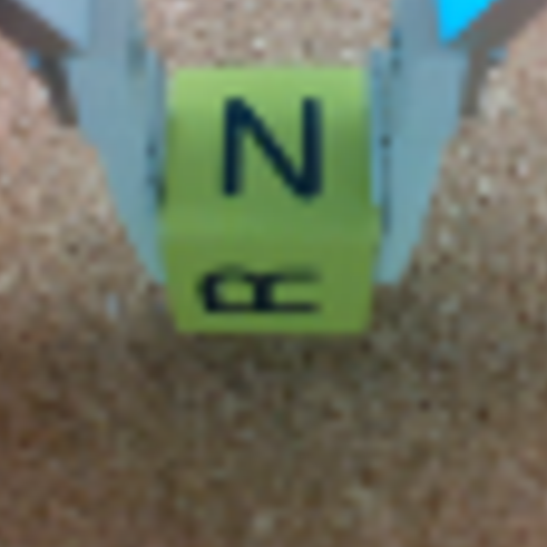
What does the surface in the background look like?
Brown and speckled, like cork
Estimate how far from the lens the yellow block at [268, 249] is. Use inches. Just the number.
7.0
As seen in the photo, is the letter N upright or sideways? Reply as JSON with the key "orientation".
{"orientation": "upright"}
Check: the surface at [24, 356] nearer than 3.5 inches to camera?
no
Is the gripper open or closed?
Closed around a block
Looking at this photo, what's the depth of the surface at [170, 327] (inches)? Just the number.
8.2
